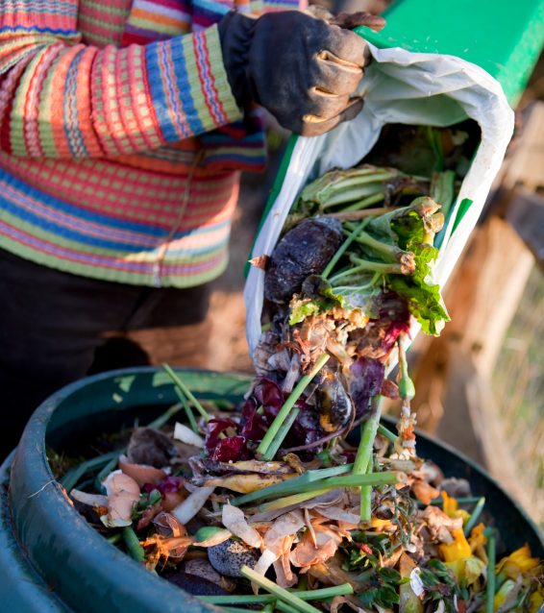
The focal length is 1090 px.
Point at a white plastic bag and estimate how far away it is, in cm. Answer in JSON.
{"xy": [406, 105], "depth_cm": 98.7}
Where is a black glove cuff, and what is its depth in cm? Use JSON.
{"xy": [236, 53], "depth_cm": 96.4}
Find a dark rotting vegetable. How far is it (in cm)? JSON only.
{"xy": [301, 257], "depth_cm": 91.5}
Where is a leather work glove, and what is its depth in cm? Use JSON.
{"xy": [297, 65], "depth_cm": 91.6}
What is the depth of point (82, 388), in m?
0.992
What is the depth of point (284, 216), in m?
0.955
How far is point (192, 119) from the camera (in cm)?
98.6
